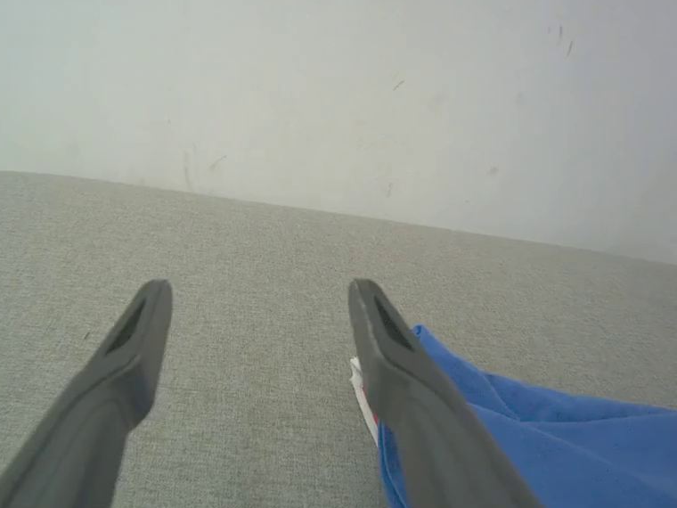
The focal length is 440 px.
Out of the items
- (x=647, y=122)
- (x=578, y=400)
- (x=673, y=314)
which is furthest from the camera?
(x=647, y=122)

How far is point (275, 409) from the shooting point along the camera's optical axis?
0.734 ft

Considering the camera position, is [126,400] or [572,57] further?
[572,57]

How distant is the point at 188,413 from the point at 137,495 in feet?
0.14

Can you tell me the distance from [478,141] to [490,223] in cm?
12.8

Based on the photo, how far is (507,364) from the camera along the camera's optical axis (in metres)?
0.29

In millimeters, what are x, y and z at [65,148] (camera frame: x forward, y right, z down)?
(509, -345, -133)

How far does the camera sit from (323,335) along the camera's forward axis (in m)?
0.27

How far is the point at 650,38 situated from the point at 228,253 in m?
0.53

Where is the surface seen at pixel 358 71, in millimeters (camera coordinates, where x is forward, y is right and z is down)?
(499, 22, -208)

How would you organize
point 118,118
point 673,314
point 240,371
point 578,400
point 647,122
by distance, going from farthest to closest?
point 647,122
point 118,118
point 673,314
point 578,400
point 240,371

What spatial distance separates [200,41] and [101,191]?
20.0 cm

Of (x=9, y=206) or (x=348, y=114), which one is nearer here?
(x=9, y=206)

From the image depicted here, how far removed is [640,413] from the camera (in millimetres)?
270

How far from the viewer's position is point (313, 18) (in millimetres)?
458

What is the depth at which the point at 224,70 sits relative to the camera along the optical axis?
47.8 cm

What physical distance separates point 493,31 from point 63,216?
0.48 metres

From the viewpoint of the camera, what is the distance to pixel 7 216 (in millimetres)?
328

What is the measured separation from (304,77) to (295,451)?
41.1 centimetres

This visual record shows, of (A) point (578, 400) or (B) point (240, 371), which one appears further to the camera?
(A) point (578, 400)

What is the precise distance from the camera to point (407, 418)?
0.245 feet

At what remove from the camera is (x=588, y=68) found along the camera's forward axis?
1.743ft

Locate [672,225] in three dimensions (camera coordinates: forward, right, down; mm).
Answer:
(684, 475, -41)
